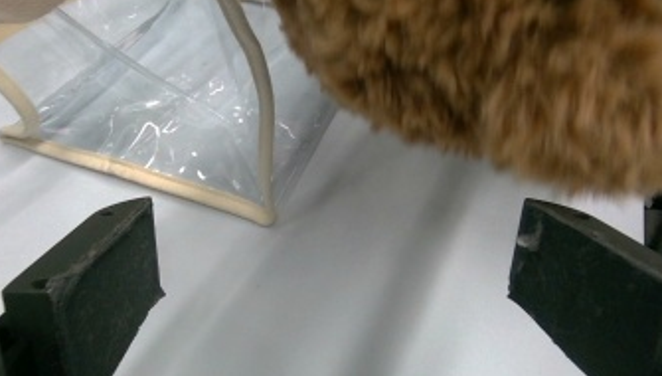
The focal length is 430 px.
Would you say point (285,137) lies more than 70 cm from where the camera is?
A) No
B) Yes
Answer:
A
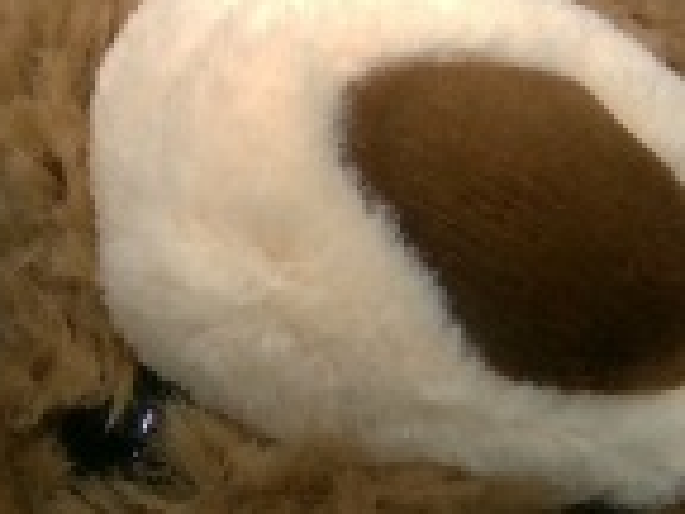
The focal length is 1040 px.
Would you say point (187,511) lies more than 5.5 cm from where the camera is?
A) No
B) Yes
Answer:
B
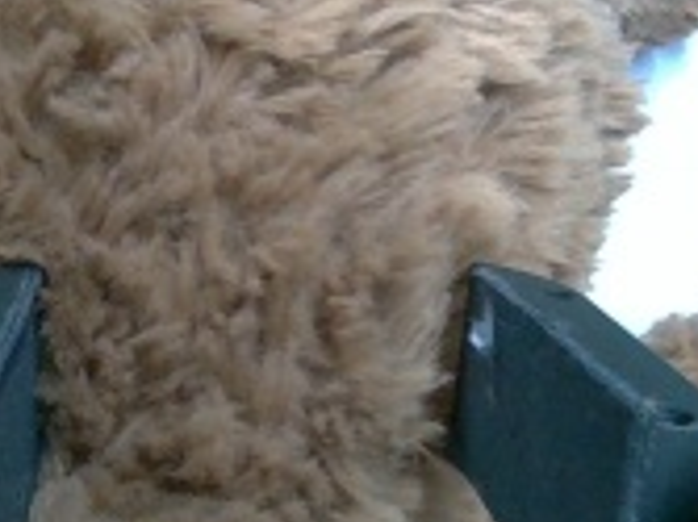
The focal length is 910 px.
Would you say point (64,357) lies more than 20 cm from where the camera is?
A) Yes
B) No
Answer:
B
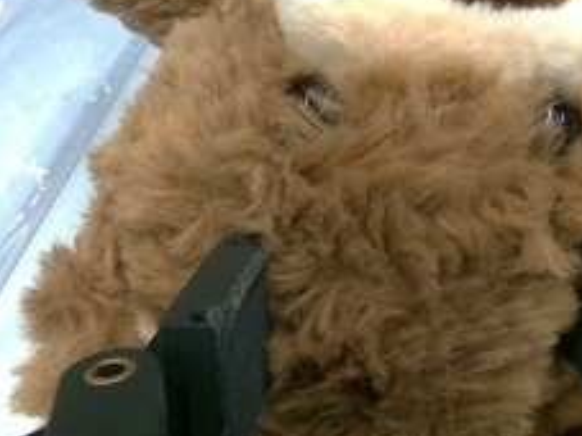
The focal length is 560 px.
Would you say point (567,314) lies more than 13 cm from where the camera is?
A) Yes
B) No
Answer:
B
